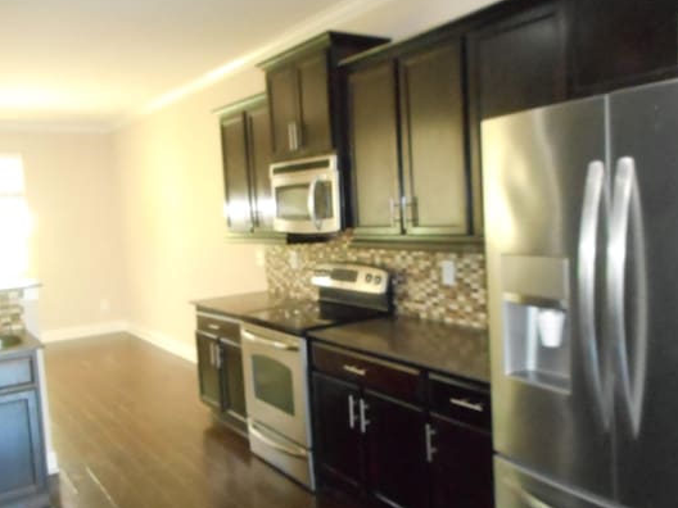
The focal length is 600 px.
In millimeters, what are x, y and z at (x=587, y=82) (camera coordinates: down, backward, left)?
(-521, -1803, -755)

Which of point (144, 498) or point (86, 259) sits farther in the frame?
point (86, 259)

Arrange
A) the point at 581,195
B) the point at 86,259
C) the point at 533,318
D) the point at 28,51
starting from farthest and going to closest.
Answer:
the point at 86,259 → the point at 28,51 → the point at 533,318 → the point at 581,195

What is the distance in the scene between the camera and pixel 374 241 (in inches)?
122

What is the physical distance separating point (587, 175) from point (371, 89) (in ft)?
5.44

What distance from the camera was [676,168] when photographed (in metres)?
1.35

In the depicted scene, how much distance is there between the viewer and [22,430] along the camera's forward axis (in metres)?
3.29

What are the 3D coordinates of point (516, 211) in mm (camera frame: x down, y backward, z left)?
(-128, -1772, -529)

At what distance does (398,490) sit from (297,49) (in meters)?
2.37

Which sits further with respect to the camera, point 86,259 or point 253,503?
point 86,259

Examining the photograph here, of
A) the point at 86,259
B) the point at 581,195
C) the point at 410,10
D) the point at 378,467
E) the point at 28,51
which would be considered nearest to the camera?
the point at 581,195

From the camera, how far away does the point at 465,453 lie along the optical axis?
7.45ft

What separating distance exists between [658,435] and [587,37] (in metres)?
1.15

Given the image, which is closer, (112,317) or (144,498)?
(144,498)

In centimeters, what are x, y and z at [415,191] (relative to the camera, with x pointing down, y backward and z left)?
(-29, -279, -36)

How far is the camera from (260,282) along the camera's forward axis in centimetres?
500

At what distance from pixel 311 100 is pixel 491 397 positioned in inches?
78.0

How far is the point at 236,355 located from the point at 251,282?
1249 millimetres

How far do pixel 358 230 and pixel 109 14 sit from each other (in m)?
2.00

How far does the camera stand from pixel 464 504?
2.31 m

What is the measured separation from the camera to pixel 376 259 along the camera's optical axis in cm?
361

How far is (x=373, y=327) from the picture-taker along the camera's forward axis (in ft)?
10.4

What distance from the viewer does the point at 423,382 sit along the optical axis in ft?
8.04
